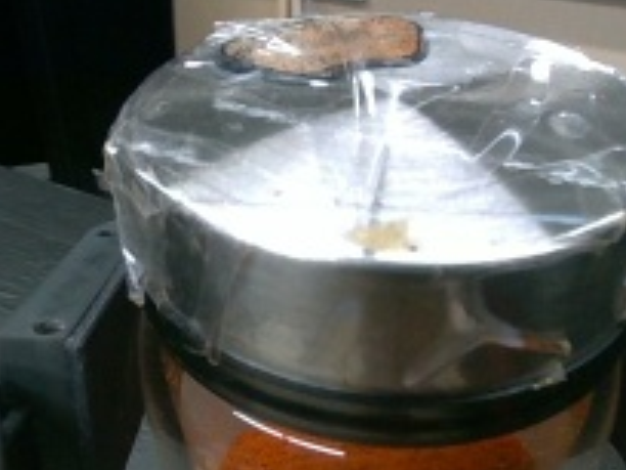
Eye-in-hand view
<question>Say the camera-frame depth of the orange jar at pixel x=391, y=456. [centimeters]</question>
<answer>6.8 centimeters</answer>
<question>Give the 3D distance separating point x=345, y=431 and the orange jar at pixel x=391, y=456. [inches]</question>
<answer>0.2 inches</answer>
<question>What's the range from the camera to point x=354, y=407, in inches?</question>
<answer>2.6 inches</answer>
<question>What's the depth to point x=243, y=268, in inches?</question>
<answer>2.4 inches</answer>
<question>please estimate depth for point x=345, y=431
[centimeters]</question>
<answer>6.6 centimeters</answer>
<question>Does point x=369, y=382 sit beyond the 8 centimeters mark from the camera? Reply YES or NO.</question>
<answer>NO</answer>
